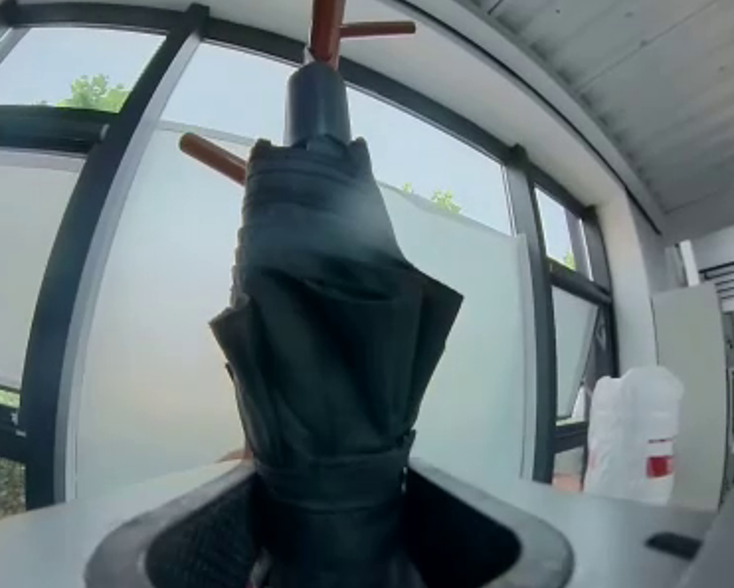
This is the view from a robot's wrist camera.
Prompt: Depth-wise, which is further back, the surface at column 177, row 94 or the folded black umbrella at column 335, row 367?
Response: The surface at column 177, row 94.

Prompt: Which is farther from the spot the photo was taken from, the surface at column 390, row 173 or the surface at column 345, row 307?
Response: The surface at column 390, row 173.

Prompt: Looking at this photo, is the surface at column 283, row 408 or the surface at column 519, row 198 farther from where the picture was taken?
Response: The surface at column 519, row 198.

